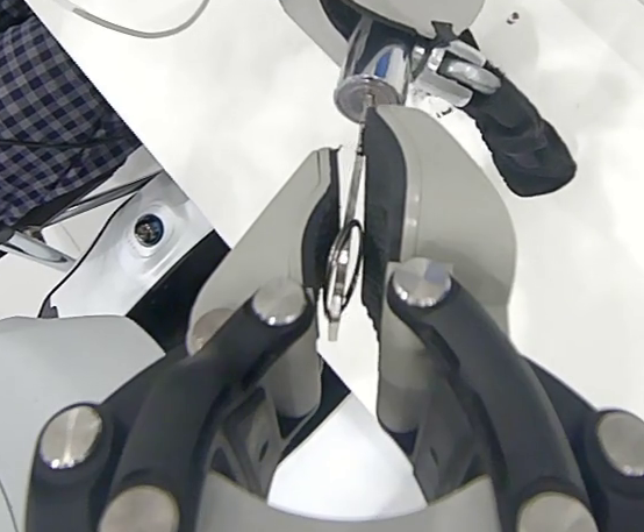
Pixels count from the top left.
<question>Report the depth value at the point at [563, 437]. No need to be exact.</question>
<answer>7 centimeters</answer>
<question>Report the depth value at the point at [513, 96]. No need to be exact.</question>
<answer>15 centimeters</answer>
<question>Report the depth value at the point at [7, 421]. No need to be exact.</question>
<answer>38 centimeters</answer>
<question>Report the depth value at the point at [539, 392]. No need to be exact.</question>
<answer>8 centimeters</answer>
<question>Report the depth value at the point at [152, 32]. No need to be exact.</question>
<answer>47 centimeters</answer>
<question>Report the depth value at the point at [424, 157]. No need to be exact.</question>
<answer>10 centimeters</answer>
